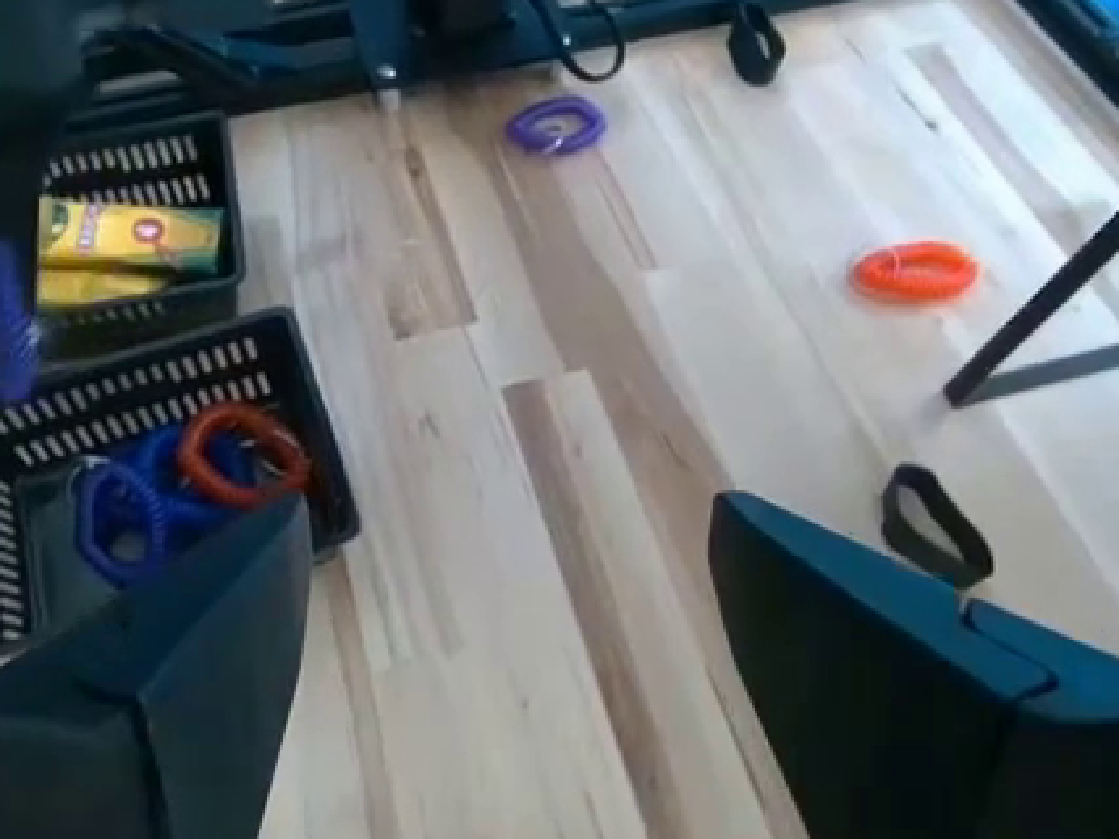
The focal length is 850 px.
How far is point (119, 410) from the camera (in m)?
0.380
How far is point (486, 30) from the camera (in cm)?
51.0
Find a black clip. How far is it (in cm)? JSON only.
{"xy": [753, 40], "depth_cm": 51.3}
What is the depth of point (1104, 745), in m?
0.051
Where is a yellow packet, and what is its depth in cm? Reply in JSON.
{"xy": [100, 234], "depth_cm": 42.1}
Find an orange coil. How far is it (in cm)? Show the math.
Location: (921, 271)
Edges: (853, 272), (976, 272)
Apparent span = 976 - 853 = 123 px
Actual span ≈ 6.3 cm
Distance = focal length * actual span / apparent span = 850 * 6.3 / 123 = 43.5 cm
